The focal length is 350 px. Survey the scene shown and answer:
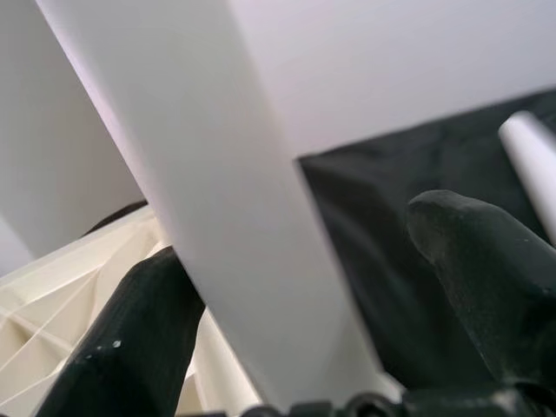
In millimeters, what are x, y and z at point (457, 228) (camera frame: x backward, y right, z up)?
(-77, 40, -5)

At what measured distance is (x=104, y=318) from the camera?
65mm

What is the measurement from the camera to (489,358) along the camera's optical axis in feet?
0.225

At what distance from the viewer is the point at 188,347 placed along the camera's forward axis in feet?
0.263

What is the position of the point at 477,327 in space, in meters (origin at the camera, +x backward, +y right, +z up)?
(-0.071, 0.040, -0.025)

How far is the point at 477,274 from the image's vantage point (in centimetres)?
7.0

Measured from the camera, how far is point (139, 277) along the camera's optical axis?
0.073 metres

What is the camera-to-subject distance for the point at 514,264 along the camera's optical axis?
61 mm

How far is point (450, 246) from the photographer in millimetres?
80

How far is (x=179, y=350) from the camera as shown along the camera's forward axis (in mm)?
76

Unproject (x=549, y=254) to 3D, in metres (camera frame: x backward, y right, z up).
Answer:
(-0.061, 0.048, -0.009)

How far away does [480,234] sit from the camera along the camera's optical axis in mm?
70

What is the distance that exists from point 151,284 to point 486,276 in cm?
6.6
